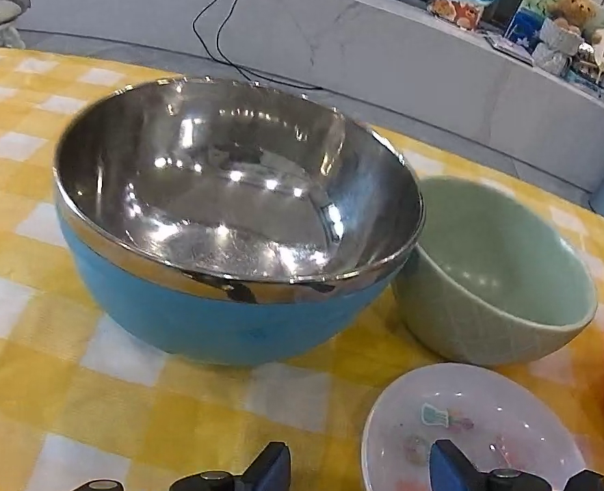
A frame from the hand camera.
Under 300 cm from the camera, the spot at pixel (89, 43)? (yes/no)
yes

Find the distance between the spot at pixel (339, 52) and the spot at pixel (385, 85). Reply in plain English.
About 16.8 cm apart.

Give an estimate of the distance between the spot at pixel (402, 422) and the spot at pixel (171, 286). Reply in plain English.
Close to 9.9 cm.

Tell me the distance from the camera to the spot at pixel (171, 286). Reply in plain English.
Depth: 12.5 cm.

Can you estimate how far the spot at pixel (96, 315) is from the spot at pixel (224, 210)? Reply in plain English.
My estimate is 6.5 cm.

